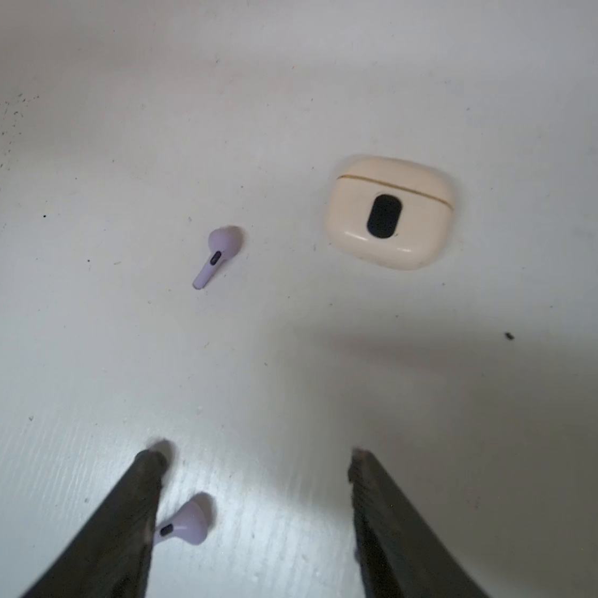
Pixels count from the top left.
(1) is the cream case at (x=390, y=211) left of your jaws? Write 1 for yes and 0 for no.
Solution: 0
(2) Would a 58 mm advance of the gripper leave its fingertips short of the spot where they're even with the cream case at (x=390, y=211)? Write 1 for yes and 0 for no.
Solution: 1
